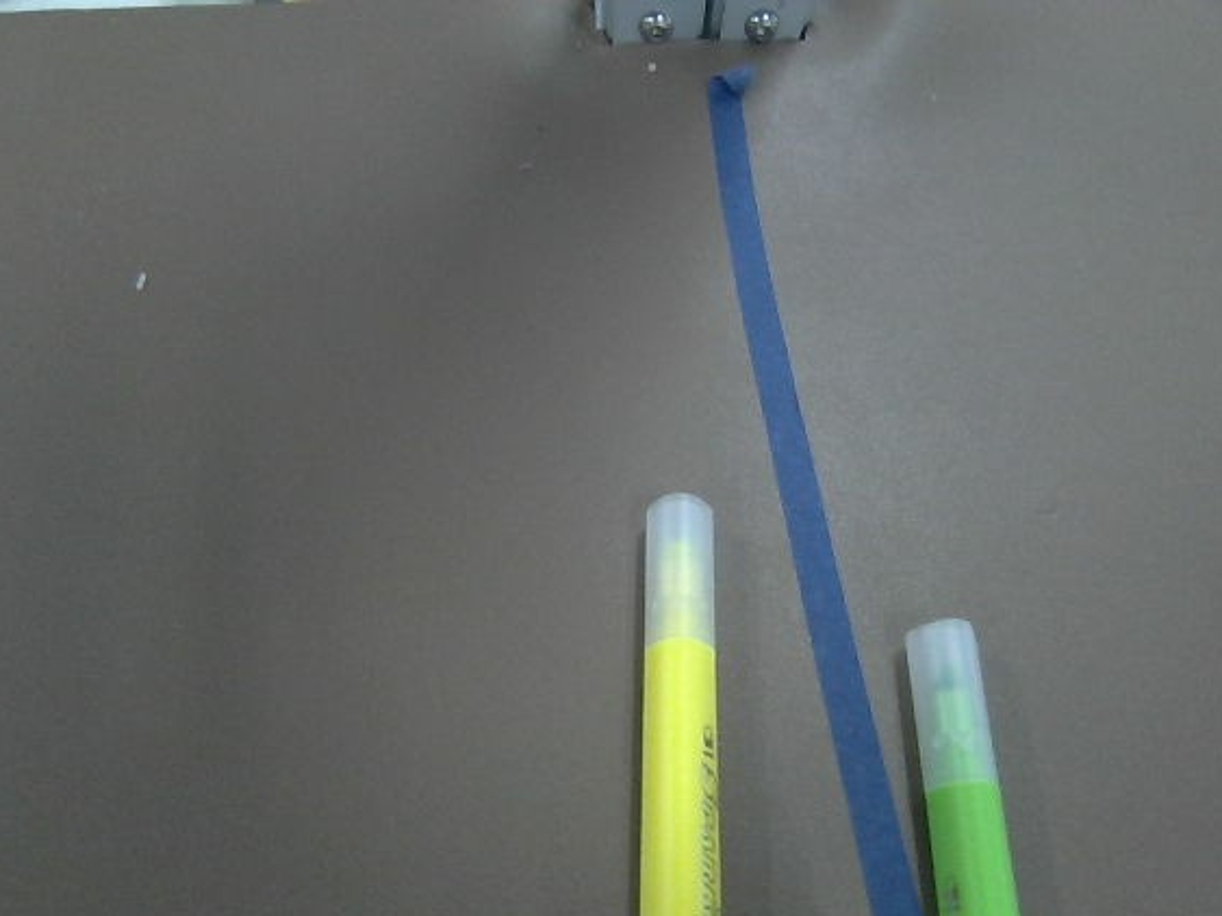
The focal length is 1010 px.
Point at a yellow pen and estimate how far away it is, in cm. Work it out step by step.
Pixel: (682, 906)
Endpoints: (643, 768), (717, 768)
Apparent size = 717 − 643 = 74 px
True size ≈ 1.5 cm
Distance = focal length × true size / apparent size = 1010 × 1.5 / 74 = 20.5 cm
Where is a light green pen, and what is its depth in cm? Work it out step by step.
Pixel: (975, 891)
Endpoints: (930, 839), (1005, 828)
Apparent size = √((1005 − 930)² + (839 − 828)²) = 76 px
True size ≈ 1.5 cm
Distance = focal length × true size / apparent size = 1010 × 1.5 / 76 = 19.9 cm
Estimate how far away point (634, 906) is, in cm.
20.1
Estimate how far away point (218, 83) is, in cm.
29.8
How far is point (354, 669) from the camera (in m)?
0.219
